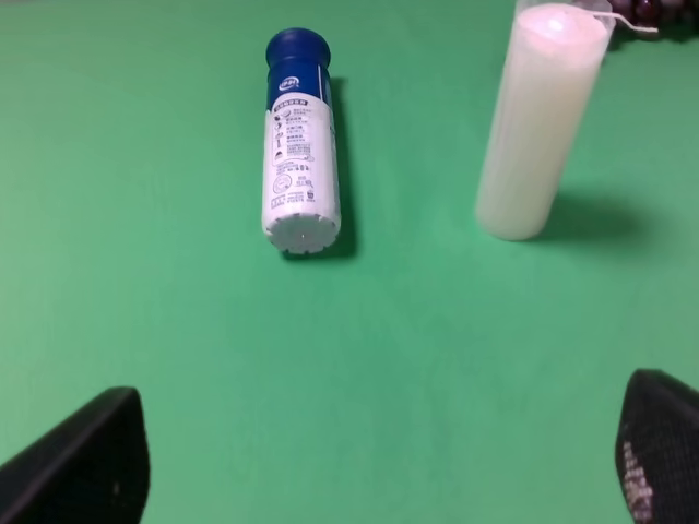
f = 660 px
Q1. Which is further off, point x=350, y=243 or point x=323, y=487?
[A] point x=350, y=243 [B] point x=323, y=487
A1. [A]

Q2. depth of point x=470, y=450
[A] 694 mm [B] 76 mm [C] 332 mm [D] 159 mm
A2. [C]

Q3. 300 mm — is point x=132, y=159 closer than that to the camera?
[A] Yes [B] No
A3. [B]

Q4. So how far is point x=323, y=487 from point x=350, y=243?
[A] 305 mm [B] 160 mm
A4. [B]

